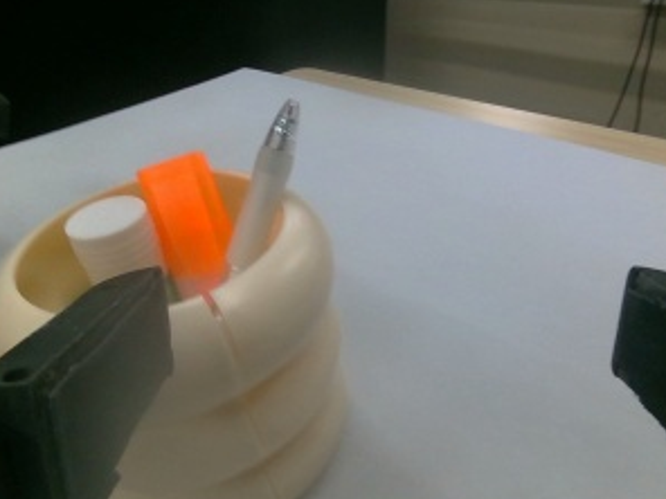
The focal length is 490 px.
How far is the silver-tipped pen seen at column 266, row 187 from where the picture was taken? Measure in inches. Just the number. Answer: 6.2
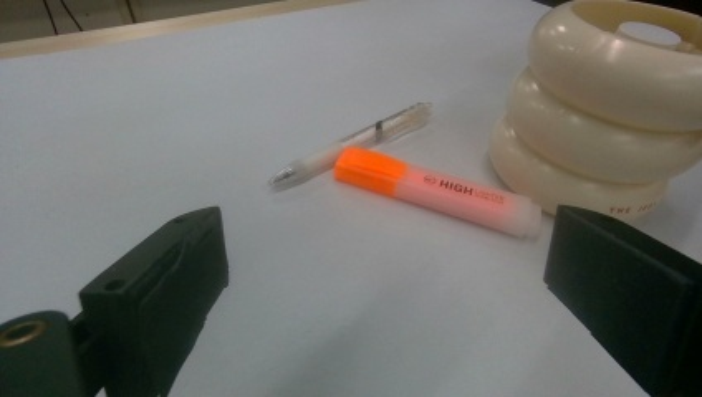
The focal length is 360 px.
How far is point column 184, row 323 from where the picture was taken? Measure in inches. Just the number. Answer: 2.8
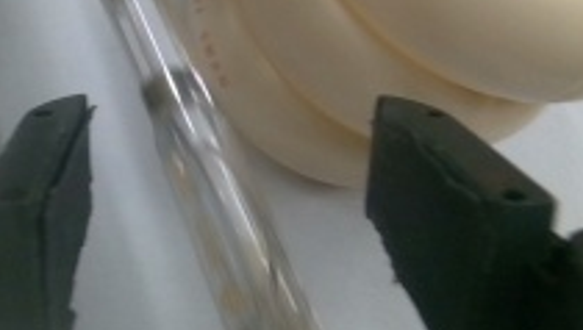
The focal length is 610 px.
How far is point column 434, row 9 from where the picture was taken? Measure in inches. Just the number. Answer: 4.7
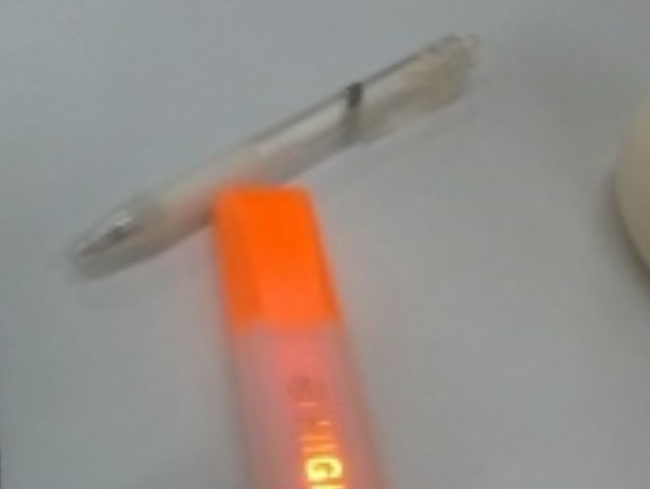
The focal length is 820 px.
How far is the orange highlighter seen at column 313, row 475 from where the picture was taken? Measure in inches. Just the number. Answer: 6.0
